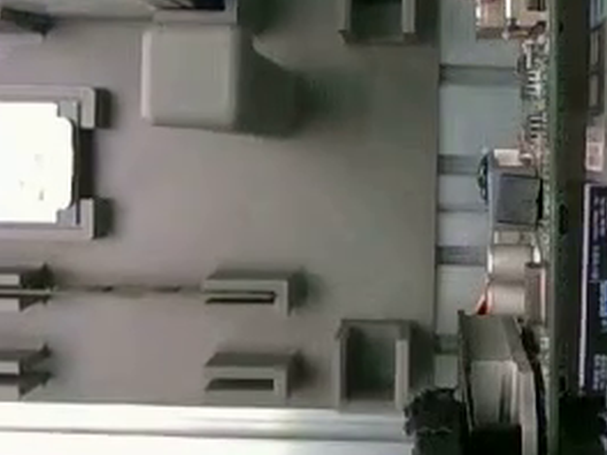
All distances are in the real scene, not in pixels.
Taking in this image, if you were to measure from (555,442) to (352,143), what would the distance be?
0.894 feet

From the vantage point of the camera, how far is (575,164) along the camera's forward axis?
36.9 centimetres

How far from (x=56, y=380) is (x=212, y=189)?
109mm

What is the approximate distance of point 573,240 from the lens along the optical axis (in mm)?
373

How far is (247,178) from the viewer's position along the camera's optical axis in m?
0.403

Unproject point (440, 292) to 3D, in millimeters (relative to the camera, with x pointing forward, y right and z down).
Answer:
(398, 61, 29)

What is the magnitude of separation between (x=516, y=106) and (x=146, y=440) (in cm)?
22.1

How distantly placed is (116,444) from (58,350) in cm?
4.9

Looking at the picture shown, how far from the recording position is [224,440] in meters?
0.418

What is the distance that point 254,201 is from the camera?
0.403m

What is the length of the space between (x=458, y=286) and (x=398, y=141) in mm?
69

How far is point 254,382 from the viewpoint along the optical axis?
0.394 m

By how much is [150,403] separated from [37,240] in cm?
8.7

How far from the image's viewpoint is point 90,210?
1.319 feet

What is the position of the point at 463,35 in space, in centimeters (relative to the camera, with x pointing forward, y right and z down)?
(38.6, 7.0, -8.4)

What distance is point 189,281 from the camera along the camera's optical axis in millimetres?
411

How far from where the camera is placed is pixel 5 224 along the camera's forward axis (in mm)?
411

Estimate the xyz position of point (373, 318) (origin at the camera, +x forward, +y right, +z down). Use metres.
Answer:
(0.401, 0.032, 0.039)
